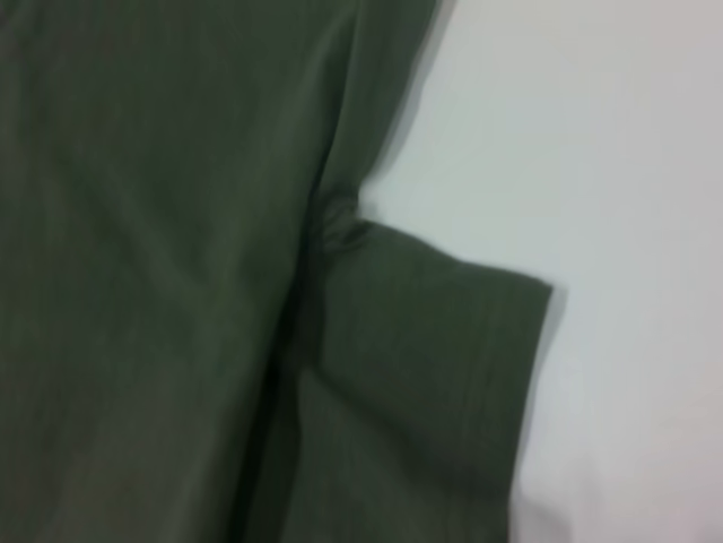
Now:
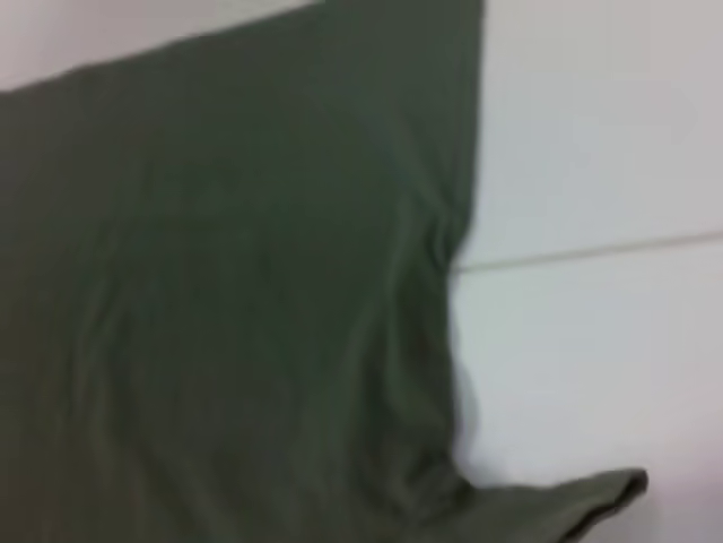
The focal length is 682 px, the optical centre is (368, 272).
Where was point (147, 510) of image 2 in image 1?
[64, 220]
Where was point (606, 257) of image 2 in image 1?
out of view
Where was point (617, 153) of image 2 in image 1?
out of view
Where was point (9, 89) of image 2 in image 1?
out of view
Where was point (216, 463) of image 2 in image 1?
[146, 175]
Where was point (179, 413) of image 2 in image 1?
[102, 120]
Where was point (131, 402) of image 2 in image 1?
[46, 105]
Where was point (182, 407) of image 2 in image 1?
[107, 114]
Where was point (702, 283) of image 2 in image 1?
out of view
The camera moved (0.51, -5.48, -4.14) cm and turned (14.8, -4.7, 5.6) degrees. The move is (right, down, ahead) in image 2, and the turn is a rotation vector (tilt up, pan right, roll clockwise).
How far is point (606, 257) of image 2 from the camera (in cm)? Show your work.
Same point in image 1: out of view, so can't triangulate
Estimated depth ≈ 36.1 cm
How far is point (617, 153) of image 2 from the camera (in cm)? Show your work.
Same point in image 1: out of view, so can't triangulate
Estimated depth ≈ 40.1 cm
